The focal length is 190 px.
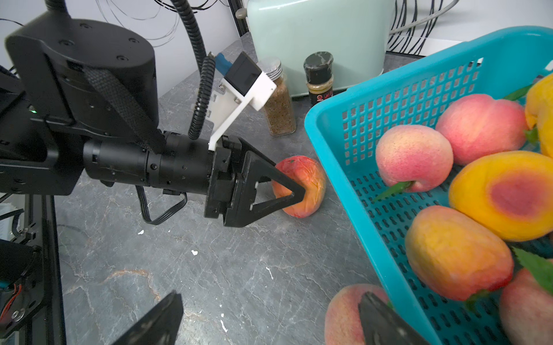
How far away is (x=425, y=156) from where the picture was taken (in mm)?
192

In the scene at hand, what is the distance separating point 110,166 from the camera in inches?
6.59

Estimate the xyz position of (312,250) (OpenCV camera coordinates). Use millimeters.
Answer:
(52, 92, 241)

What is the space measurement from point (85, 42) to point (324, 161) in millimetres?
184

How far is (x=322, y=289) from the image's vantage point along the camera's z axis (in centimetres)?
21.6

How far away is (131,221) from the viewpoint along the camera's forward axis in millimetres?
344

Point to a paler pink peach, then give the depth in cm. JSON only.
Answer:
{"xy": [344, 313], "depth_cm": 15.0}

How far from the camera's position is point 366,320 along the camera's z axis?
8.6 centimetres

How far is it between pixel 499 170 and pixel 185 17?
27.1 centimetres

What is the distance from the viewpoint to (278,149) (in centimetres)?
34.6

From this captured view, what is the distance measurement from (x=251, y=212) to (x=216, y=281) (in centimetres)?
12.7

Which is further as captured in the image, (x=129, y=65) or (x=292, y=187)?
(x=292, y=187)

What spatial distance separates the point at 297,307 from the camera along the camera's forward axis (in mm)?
213

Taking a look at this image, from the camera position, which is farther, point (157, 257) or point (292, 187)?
point (157, 257)

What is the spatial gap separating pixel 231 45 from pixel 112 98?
65.2 cm

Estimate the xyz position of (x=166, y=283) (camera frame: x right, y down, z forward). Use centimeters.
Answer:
(-14.4, 14.5, 26.7)

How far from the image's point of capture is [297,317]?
20.8 centimetres

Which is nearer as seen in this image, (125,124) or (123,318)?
(125,124)
